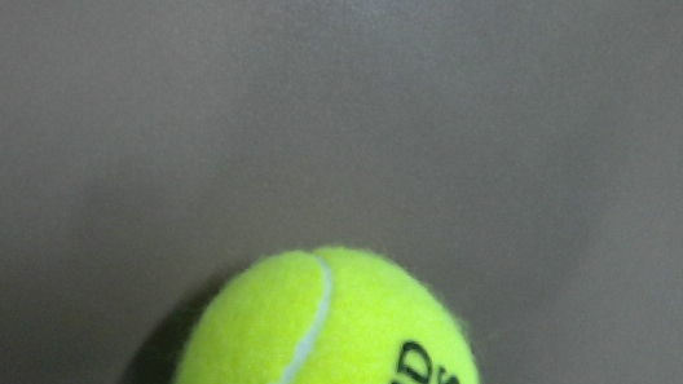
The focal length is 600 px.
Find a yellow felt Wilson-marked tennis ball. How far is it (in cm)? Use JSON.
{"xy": [322, 336], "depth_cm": 11.8}
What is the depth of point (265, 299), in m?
0.127
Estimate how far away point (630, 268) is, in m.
0.189
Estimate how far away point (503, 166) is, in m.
0.183
